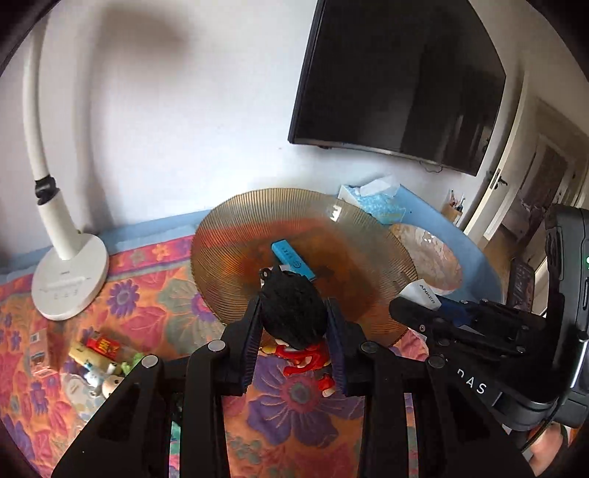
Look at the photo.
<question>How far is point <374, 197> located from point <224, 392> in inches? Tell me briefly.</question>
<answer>About 18.2 in apart.</answer>
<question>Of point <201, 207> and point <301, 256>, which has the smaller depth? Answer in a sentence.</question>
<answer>Point <301, 256> is closest.</answer>
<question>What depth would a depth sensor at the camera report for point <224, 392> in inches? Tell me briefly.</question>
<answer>Maybe 2.5 in.</answer>
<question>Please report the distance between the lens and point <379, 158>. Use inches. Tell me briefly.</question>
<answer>Maybe 20.9 in.</answer>
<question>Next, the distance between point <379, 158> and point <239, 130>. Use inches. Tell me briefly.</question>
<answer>approx 14.8 in</answer>
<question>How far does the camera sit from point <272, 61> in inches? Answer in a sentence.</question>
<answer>It's about 10.7 in away.</answer>
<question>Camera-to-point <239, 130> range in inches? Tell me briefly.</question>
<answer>Somewhere near 13.2 in.</answer>
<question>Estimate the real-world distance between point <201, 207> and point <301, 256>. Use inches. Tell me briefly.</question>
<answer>Around 8.2 in.</answer>
